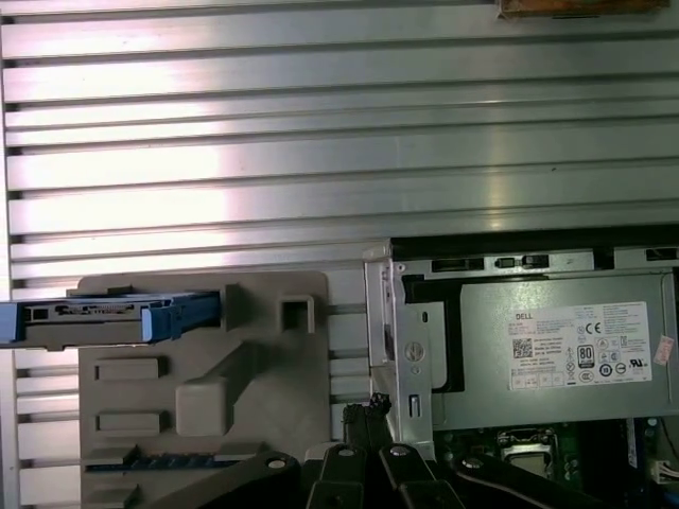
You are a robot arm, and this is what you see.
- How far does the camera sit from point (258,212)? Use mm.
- about 377 mm
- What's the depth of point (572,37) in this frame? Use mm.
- about 386 mm
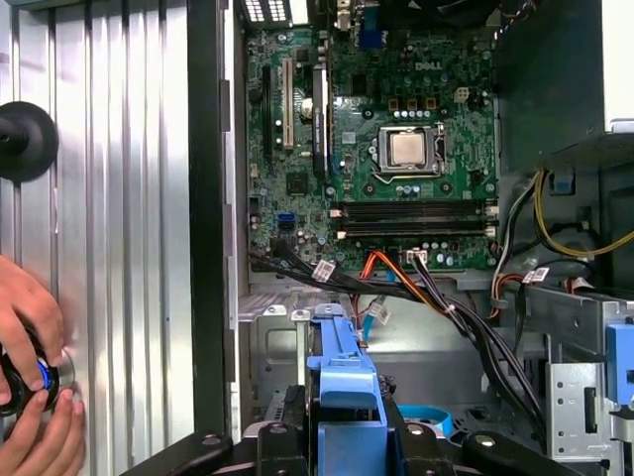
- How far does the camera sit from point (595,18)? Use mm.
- about 250 mm
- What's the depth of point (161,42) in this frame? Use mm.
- about 413 mm
